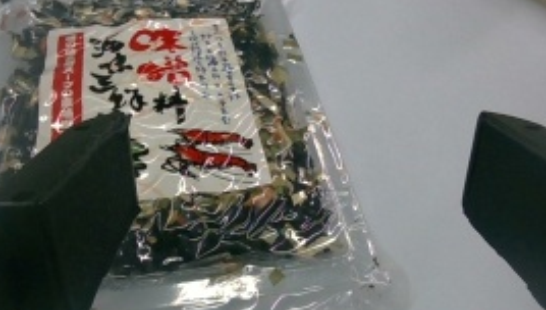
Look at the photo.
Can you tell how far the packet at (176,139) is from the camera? about 204 millimetres
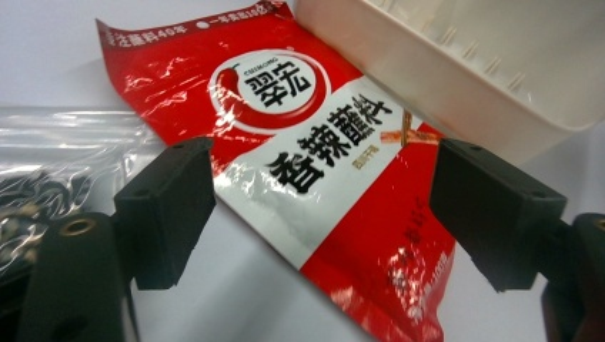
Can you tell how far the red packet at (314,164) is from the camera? about 163 millimetres
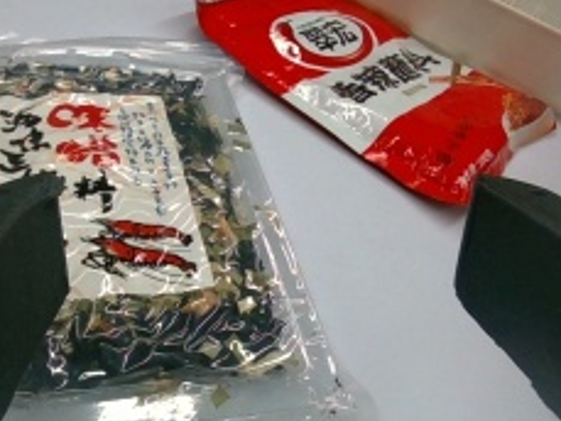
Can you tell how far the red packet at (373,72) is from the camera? about 343 millimetres
